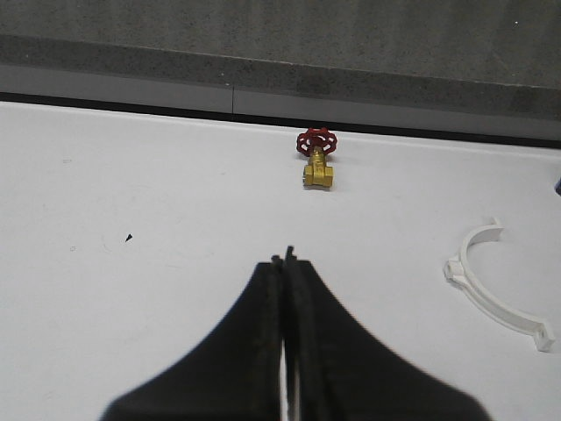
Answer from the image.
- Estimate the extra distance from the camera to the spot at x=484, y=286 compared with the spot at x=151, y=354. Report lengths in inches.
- 2.5 inches.
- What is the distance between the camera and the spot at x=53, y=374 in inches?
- 12.9 inches.
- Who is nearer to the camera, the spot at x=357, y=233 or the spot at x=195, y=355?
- The spot at x=195, y=355.
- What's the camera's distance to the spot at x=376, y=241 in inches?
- 18.4 inches.
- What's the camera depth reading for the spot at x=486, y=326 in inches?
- 15.6 inches.
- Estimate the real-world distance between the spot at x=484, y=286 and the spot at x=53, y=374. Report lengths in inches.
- 14.8 inches.
